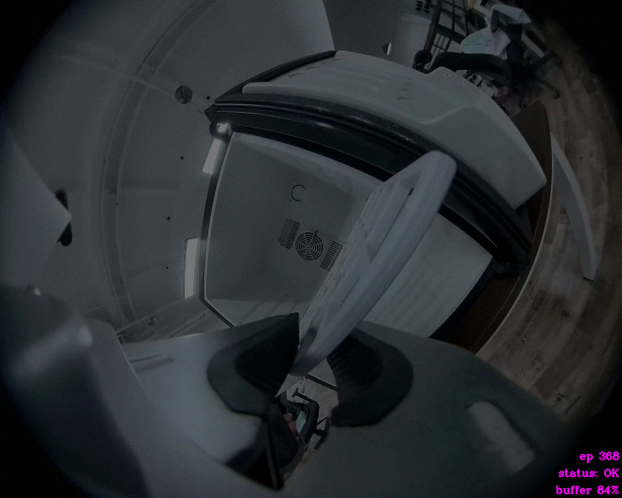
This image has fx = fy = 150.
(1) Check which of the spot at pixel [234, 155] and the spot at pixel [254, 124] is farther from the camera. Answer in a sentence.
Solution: The spot at pixel [234, 155] is more distant.
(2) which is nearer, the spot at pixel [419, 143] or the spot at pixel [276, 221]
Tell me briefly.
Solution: Looks like the spot at pixel [419, 143].
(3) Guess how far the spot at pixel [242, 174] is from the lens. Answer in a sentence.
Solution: It's roughly 23.3 cm from the lens.
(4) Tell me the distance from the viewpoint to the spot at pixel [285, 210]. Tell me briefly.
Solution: Roughly 39.8 cm from the viewpoint.
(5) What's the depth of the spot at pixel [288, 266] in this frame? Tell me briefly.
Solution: Looks like 43.8 cm.
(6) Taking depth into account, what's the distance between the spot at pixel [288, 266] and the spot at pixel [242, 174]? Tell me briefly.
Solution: Roughly 28.4 cm.
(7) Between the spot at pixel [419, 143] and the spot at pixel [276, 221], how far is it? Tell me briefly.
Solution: Straight line: 36.7 cm.
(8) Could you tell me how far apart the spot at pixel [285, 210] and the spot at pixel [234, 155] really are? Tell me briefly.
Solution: Just about 21.1 cm.
